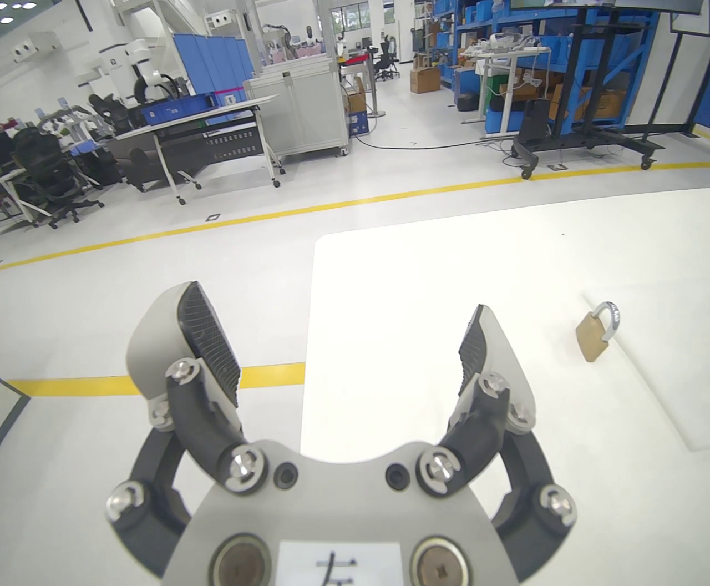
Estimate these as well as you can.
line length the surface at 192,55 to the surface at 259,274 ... 6.1 m
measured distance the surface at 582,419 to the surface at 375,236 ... 0.4 m
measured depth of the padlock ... 0.3 m
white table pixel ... 444,265
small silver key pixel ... not in the image
